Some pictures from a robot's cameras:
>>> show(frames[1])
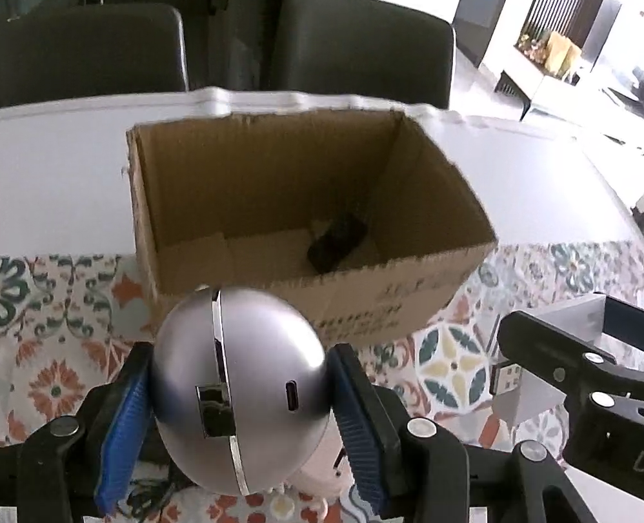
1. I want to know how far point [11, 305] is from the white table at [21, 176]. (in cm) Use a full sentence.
distance from point [11, 305] to the white table at [21, 176] is roughly 19.2 cm
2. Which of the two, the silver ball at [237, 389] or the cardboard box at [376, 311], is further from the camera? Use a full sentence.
In terms of distance to the camera, between the silver ball at [237, 389] and the cardboard box at [376, 311] the larger belongs to the cardboard box.
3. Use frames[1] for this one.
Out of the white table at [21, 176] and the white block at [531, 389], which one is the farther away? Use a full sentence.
Of the white table at [21, 176] and the white block at [531, 389], the one farther from the camera is the white table.
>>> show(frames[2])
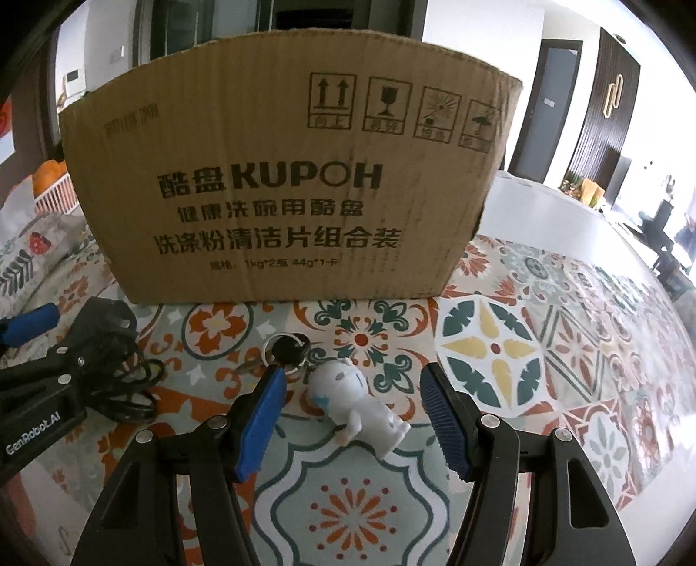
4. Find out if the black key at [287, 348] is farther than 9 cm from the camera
yep
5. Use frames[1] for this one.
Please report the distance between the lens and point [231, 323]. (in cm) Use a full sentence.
Point [231, 323] has a depth from the camera of 9.8 cm.
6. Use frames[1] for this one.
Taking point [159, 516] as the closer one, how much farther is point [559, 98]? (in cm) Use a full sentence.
The depth of point [559, 98] exceeds that of point [159, 516] by 196.3 cm.
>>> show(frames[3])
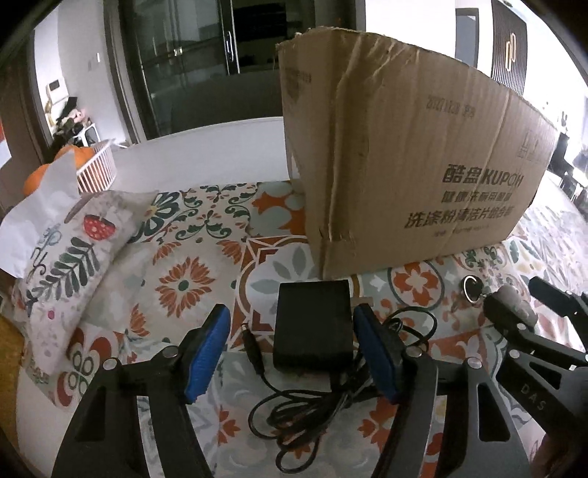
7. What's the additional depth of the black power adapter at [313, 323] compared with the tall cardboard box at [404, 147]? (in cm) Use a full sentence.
Along the optical axis, the black power adapter at [313, 323] is offset behind the tall cardboard box at [404, 147] by 3.1 cm.
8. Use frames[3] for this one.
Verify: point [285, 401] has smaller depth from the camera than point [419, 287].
yep
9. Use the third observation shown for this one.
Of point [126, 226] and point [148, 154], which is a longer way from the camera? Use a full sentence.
Between point [148, 154] and point [126, 226], the one that lies farther from the camera is point [148, 154].
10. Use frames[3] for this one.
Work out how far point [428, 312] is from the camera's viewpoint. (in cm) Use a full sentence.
The distance from the camera to point [428, 312] is 13.9 cm.
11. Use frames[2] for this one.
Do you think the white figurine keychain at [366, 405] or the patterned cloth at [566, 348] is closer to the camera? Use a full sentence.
In the comparison between the white figurine keychain at [366, 405] and the patterned cloth at [566, 348], the closer to the camera is the white figurine keychain.
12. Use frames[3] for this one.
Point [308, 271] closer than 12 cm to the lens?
nope
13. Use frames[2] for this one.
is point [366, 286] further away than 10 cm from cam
yep
